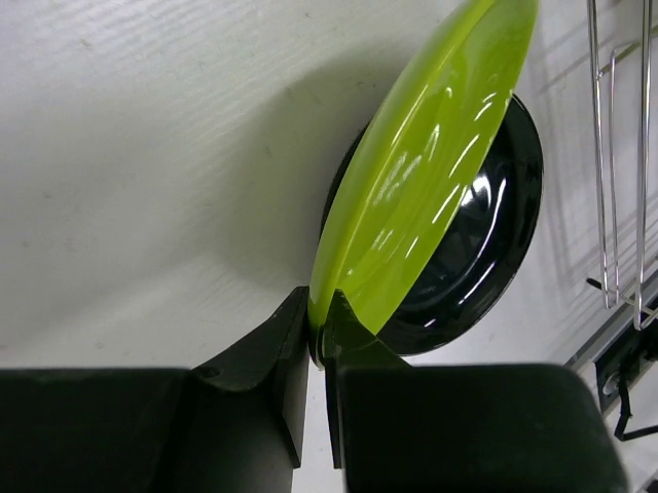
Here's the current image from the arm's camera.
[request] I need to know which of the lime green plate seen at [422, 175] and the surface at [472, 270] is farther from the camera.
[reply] surface at [472, 270]
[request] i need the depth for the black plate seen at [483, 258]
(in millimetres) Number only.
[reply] 241
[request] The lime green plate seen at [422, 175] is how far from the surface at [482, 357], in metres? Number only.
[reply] 0.18
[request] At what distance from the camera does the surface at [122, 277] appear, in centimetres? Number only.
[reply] 15
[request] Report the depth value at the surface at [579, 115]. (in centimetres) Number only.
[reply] 26
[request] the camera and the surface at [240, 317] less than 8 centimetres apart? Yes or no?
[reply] No.
